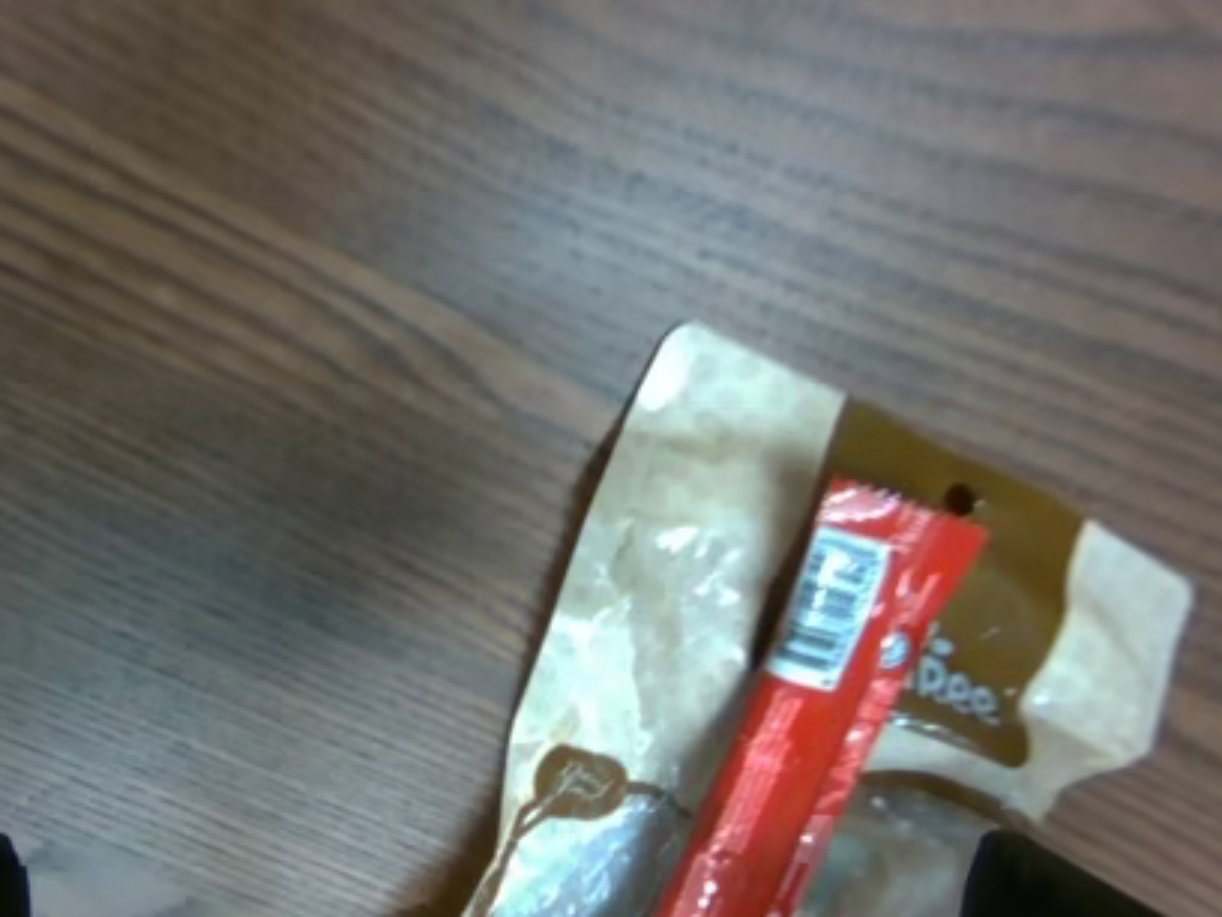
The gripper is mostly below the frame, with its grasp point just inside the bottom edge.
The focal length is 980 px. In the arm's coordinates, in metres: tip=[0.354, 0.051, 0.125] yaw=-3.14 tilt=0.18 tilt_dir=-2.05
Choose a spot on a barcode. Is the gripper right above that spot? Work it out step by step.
Barcode: at (843, 573)
Spot straight below the gripper: (421, 518)
Gap right in the picture ≈ 0.083 m
Gap up in the picture ≈ -0.002 m
Picture right, in the arm's axes = (cos(yaw), sin(yaw)) = (cos(-3.14), sin(-3.14)) = (-1.000, -0.002)
Picture up, in the arm's axes = (-sin(yaw), cos(yaw)) = (0.002, -1.000)
Move = gap right × picture right + gap up × picture up = 0.083 × (-1.000, -0.002) + (-0.002) × (0.002, -1.000) = (-0.083, 0.002) m
Target = tip + move = (0.354, 0.051) + (-0.083, 0.002) = (0.271, 0.053) m
Distance to move = √((-0.083)² + 0.002²) = 0.083 m
Lined up (within 0.02 m)? 0.083 ≥ 0.02, so no
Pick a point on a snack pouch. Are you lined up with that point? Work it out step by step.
Snack pouch: at (1034, 687)
Spot straight below the gripper: (421, 518)
Gap right in the picture ≈ 0.142 m
Gap up in the picture ≈ -0.036 m
Picture right, in the arm's axes = (cos(yaw), sin(yaw)) = (cos(-3.14), sin(-3.14)) = (-1.000, -0.002)
Picture up, in the arm's axes = (-sin(yaw), cos(yaw)) = (0.002, -1.000)
Move = gap right × picture right + gap up × picture up = 0.142 × (-1.000, -0.002) + (-0.036) × (0.002, -1.000) = (-0.142, 0.036) m
Target = tip + move = (0.354, 0.051) + (-0.142, 0.036) = (0.212, 0.087) m
Distance to move = √((-0.142)² + 0.036²) = 0.146 m
Lined up (within 0.02 m)? 0.146 ≥ 0.02, so no
